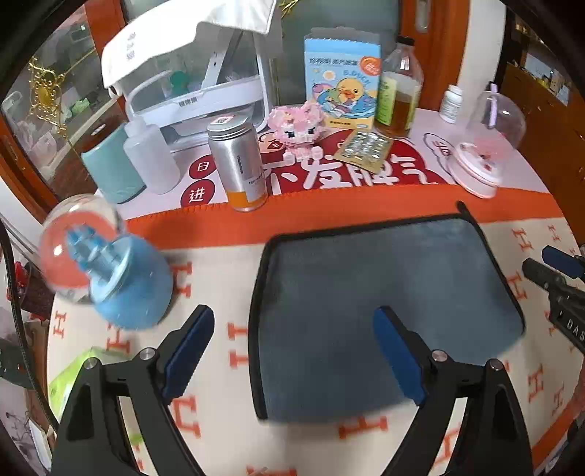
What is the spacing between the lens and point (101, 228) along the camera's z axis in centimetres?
13.1

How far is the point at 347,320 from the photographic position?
7.32 inches

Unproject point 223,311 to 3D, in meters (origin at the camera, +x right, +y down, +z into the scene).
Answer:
(-0.067, 0.063, 0.210)

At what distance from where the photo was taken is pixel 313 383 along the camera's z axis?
0.520ft

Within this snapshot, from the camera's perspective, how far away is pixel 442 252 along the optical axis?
0.213m

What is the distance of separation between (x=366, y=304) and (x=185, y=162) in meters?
0.364

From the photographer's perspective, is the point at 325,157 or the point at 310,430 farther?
the point at 325,157

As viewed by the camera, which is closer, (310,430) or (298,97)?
(310,430)

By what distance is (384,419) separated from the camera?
14.5 centimetres

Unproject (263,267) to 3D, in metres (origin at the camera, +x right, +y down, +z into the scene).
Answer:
(-0.026, 0.017, 0.205)

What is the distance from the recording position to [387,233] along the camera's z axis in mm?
233

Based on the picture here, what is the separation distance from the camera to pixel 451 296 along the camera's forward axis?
18.4 cm

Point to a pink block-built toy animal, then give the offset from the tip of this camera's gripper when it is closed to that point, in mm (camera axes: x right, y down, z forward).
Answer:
(298, 126), offset (10, -198, 141)

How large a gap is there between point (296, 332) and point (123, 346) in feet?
0.675

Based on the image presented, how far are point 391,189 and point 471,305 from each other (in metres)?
0.183

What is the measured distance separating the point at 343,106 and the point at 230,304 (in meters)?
0.354

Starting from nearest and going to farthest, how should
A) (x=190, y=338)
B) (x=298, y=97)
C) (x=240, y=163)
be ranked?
(x=190, y=338), (x=240, y=163), (x=298, y=97)

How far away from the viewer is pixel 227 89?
10.73 inches
